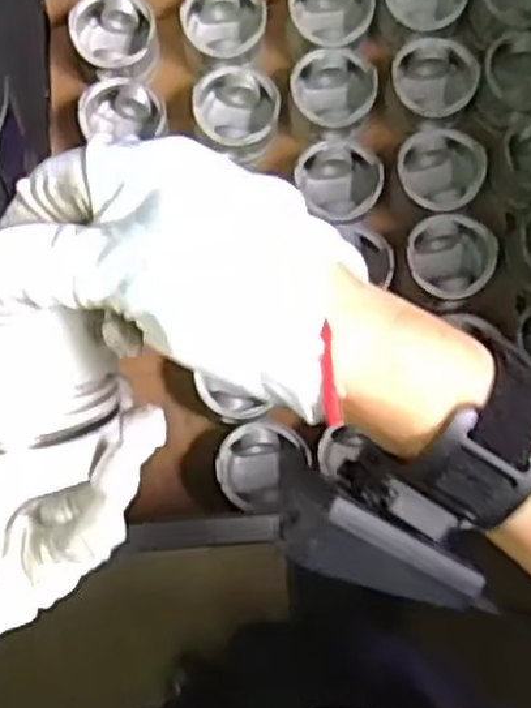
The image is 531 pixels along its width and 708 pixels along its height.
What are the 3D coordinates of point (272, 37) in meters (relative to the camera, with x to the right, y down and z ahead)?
(0.008, -0.408, 1.194)

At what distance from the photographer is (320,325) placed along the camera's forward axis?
273 mm

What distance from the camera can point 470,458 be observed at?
286mm

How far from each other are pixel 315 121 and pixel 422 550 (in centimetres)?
88.1

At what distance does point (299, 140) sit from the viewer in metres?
1.179

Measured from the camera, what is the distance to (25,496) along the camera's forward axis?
38.6 cm

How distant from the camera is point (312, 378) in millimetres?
280

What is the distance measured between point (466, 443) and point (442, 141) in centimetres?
89.7

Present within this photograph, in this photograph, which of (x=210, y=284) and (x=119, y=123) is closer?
(x=210, y=284)

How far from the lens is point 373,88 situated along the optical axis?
3.662 feet

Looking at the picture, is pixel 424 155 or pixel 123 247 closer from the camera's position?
pixel 123 247

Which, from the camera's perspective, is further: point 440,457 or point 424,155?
point 424,155

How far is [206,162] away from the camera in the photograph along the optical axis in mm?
298

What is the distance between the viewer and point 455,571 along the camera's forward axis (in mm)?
328

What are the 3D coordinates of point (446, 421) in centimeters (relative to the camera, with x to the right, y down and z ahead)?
(5.5, 2.1, 28.6)

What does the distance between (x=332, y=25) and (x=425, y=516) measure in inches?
38.44

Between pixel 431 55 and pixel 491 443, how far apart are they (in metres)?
0.914

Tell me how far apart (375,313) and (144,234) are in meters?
0.074

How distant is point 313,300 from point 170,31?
0.962 meters

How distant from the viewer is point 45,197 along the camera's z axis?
0.307 metres

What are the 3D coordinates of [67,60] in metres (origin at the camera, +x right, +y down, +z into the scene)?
(-0.258, -0.381, 1.196)
